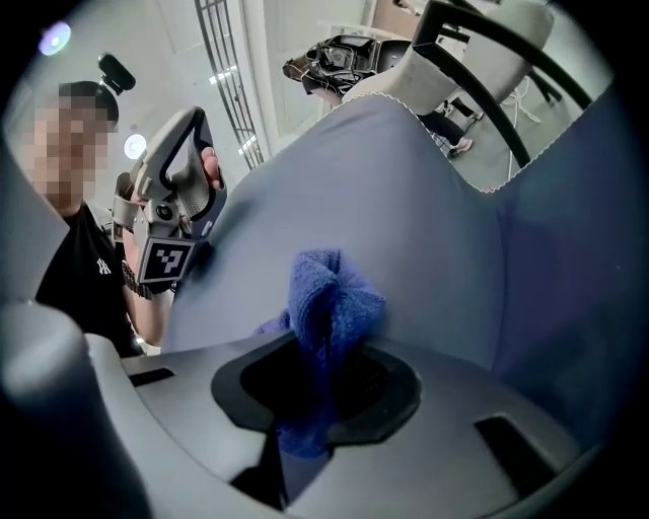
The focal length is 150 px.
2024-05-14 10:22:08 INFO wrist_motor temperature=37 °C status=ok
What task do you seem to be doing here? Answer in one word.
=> Grasping
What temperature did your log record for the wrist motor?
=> The log recorded a wrist motor temperature of 37 °C.
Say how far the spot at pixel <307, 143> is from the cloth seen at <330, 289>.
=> Around 0.213 meters.
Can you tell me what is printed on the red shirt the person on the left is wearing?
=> The person's shirt is black rather than red, and it has a small white logo of interlocking letters on it.
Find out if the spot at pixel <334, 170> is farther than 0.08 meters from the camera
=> Yes.
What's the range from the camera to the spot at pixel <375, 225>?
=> Around 0.141 meters.
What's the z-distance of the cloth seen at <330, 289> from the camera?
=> Around 0.090 meters.
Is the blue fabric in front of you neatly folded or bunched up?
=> The blue fabric is bunched up.
